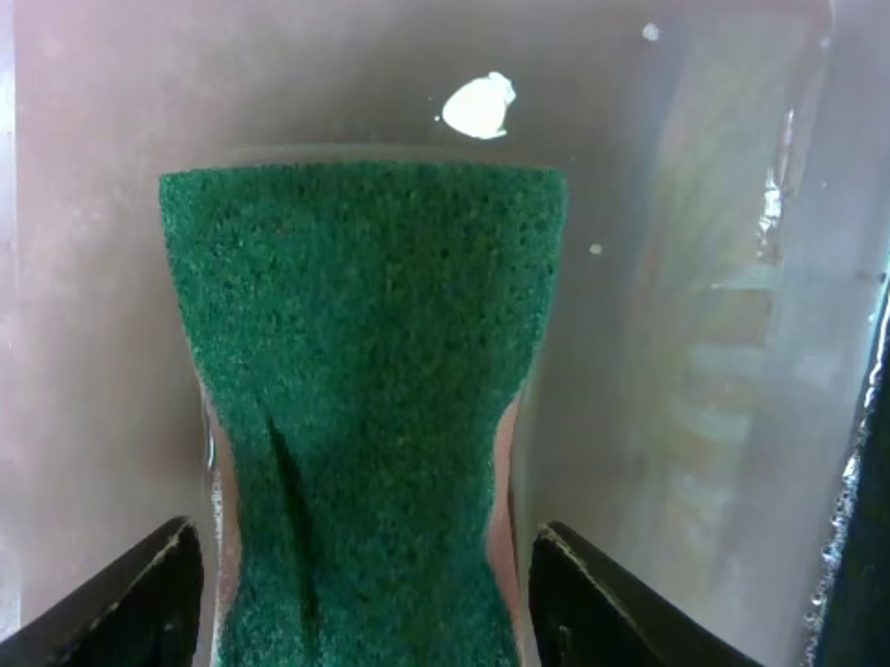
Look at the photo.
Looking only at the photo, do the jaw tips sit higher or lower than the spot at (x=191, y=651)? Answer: The jaw tips are higher in the photo.
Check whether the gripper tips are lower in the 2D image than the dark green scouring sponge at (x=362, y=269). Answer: Yes.
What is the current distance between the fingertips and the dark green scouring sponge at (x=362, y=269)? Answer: Around 4.7cm to the dark green scouring sponge at (x=362, y=269).
